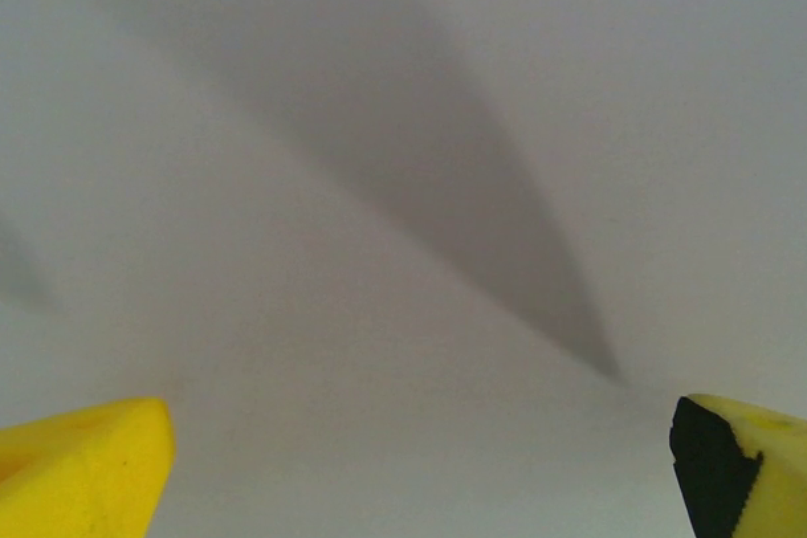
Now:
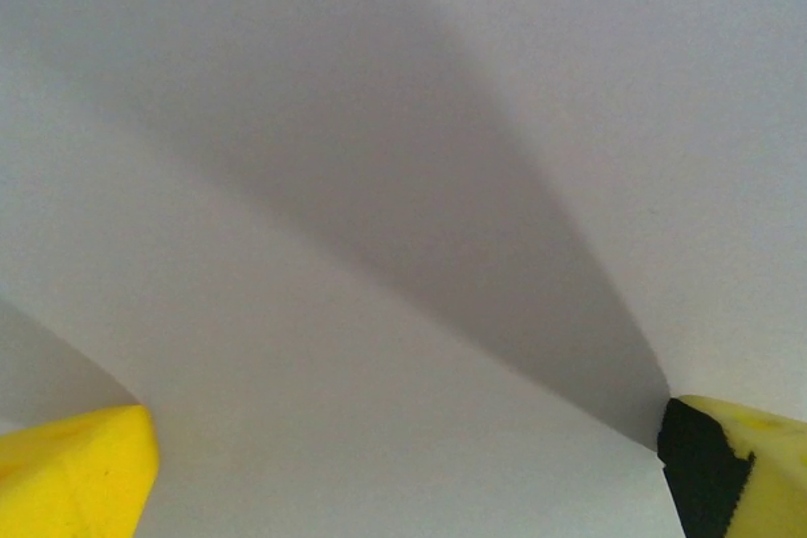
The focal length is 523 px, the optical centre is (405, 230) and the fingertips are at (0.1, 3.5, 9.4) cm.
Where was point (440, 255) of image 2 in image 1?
[425, 244]
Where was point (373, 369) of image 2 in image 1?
[361, 346]
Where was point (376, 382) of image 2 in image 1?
[364, 358]
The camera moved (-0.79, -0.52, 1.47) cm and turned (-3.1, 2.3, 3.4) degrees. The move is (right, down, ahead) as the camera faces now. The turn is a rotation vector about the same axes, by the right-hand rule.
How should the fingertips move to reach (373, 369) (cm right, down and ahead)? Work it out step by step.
Same point in image 1: (361, 346)
Lens distortion: small
Corrected for the turn = (361, 346) rotated by (3.1, -2.3, -3.4) degrees = (346, 320)
Parallax in y = 320 - 369 = -49 px
Pixels from centre = 320 - 230 = 90 px
Depth = (focal length * move down - pixels from centre * move ahead) / parallax = (523 * (-0.52) - 90 * 1.47) / (-49) = (-271.96 - 132.3) / (-49) = -404.26 / (-49) = 8.3 cm
Right of the camera = (x - centre x) * depth / focal length = (373 - 405) * 8.3 / 523 = -0.5 cm
Down from the camera = (y - centre y) * depth / focal length = (369 - 230) * 8.3 / 523 = 2.2 cm
Offset = (right, down, depth) - fingertips = (-0.5, 2.2, 8.3) - (0.1, 3.5, 9.4) = (-0.6, -1.3, -1.1) cm
Would closing now pinch that exact spot? maybe
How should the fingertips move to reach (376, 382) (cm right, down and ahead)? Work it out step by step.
Same point in image 1: (364, 358)
Lens distortion: small
Corrected for the turn = (364, 358) rotated by (3.1, -2.3, -3.4) degrees = (350, 332)
Parallax in y = 332 - 382 = -50 px
Pixels from centre = 332 - 230 = 102 px
Depth = (focal length * move down - pixels from centre * move ahead) / parallax = (523 * (-0.52) - 102 * 1.47) / (-50) = (-271.96 - 149.94) / (-50) = -421.9 / (-50) = 8.4 cm
Right of the camera = (x - centre x) * depth / focal length = (376 - 405) * 8.4 / 523 = -0.5 cm
Down from the camera = (y - centre y) * depth / focal length = (382 - 230) * 8.4 / 523 = 2.4 cm
Offset = (right, down, depth) - fingertips = (-0.5, 2.4, 8.4) - (0.1, 3.5, 9.4) = (-0.6, -1.1, -1.0) cm
Would closing now pinch that exact spot? maybe
